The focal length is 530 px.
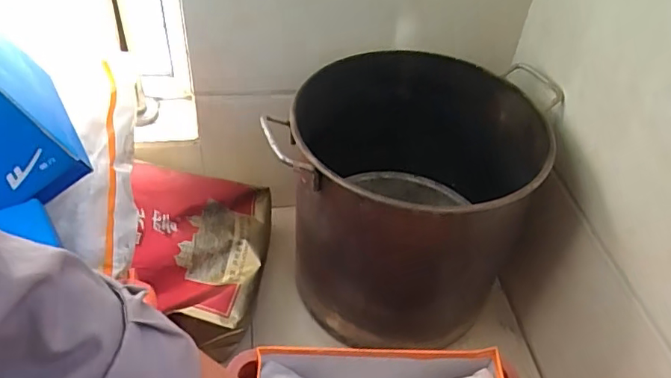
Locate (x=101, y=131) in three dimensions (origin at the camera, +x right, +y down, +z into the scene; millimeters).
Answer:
(-281, -69, 635)

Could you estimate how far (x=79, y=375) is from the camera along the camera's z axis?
274mm

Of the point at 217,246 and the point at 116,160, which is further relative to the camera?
the point at 217,246

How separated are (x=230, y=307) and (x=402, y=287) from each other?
0.230 metres

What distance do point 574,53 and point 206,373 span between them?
603 mm

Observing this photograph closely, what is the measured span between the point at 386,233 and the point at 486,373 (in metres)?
0.184

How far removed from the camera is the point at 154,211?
725mm

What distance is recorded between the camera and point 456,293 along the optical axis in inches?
27.96

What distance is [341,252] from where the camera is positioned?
68.0cm

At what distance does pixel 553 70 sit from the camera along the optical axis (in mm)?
735

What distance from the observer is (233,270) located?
74.9cm

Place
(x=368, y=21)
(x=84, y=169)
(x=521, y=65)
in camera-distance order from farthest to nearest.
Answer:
(x=368, y=21), (x=521, y=65), (x=84, y=169)

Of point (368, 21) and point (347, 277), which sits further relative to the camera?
point (368, 21)

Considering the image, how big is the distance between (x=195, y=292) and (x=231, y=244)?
8.3cm

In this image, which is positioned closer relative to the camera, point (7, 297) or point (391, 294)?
point (7, 297)

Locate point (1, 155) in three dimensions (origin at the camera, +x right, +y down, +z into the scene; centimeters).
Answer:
(-30.2, -3.0, 47.7)

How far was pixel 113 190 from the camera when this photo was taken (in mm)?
607

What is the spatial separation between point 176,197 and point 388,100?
0.356 metres

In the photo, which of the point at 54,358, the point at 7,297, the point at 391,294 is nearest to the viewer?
the point at 7,297

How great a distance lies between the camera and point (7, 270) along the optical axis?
0.249m

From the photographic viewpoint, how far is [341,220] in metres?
0.639

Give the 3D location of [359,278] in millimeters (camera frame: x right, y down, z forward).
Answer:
(31, 115, 682)

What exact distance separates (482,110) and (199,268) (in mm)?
492
